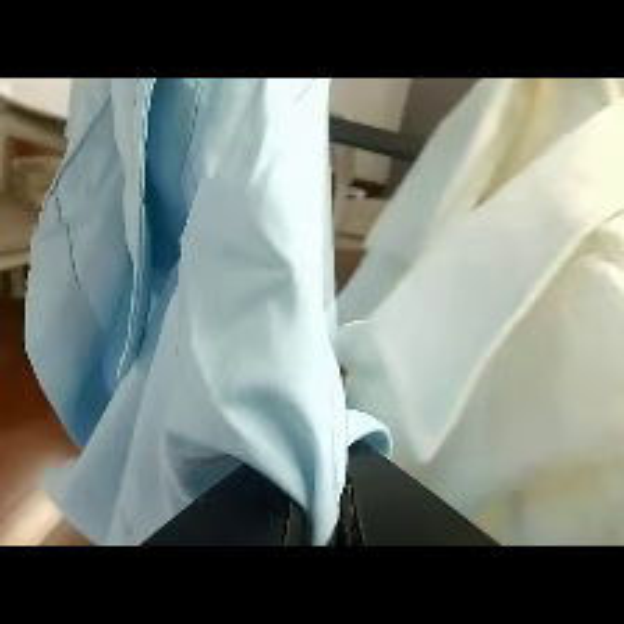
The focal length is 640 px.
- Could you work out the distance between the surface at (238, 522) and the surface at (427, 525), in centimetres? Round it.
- 3 centimetres.
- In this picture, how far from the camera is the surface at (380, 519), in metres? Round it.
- 0.12 metres.
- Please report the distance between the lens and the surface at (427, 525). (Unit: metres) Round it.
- 0.11 metres.
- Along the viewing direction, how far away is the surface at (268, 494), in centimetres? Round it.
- 13 centimetres.
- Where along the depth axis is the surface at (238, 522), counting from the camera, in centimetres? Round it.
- 12 centimetres.
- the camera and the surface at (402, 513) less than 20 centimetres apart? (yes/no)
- Yes.
